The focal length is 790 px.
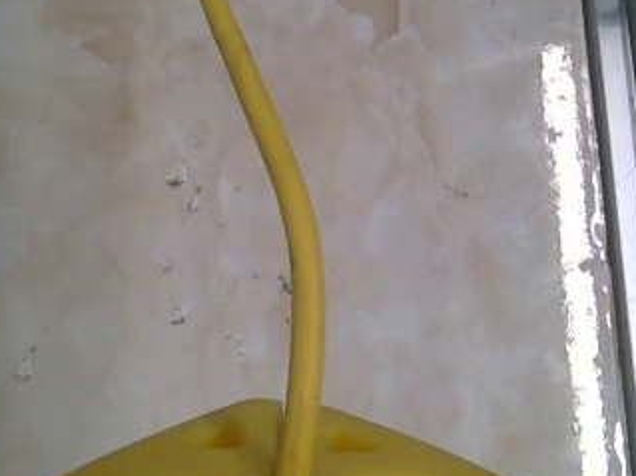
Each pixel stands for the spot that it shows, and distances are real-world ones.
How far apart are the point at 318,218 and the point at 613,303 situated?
10.1 cm

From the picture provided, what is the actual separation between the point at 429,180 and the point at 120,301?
112mm

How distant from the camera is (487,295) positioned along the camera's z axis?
264mm

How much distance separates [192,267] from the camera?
266 mm

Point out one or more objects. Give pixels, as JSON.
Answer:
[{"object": "yellow cable", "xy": [234, 52]}]

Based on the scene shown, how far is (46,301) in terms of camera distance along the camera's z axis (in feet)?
0.868

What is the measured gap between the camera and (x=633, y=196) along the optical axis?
0.268 meters

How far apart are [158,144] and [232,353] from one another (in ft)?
0.249

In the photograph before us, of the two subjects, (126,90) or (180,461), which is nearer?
(180,461)

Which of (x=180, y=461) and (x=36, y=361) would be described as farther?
(x=36, y=361)

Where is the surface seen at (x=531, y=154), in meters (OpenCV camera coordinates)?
(0.073, -0.029, 0.270)

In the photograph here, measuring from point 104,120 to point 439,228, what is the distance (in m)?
0.122

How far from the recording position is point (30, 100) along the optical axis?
10.73 inches

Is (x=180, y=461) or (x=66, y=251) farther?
(x=66, y=251)

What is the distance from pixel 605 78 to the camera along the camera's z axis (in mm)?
272

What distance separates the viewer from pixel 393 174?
26.9 centimetres

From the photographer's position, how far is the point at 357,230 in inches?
10.51

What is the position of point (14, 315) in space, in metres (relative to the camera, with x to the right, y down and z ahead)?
(-0.102, 0.026, 0.264)
